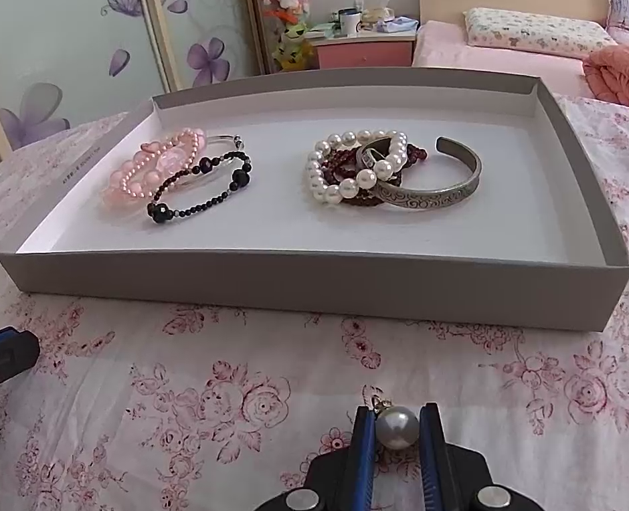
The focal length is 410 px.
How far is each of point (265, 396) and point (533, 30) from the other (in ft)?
5.747

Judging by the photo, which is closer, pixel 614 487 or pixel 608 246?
pixel 614 487

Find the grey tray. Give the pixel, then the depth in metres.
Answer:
[298, 284], 0.145 metres

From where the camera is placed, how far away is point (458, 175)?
21.0 cm

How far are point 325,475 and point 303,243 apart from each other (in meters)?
0.120

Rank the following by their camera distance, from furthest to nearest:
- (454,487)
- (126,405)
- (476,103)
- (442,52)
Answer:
(442,52)
(476,103)
(126,405)
(454,487)

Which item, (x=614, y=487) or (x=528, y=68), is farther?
(x=528, y=68)

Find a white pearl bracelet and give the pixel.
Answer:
(345,167)

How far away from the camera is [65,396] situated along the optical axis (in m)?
0.153

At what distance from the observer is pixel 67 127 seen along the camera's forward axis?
3.415 feet

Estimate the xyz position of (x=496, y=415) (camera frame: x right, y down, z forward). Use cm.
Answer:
(5.6, 4.9, 11.3)

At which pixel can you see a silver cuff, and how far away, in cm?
[439, 196], 18.6 cm

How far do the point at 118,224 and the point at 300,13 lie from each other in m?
1.970

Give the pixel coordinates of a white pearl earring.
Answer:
(397, 426)

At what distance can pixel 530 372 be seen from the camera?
0.397ft

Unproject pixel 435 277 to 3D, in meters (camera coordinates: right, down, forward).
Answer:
(0.038, 0.007, 0.126)

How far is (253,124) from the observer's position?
30.5cm

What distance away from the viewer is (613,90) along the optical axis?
0.871m

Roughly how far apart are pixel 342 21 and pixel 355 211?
1.873 meters

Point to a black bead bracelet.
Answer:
(201, 187)

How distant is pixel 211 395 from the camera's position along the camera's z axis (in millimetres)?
140

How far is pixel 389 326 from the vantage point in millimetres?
148
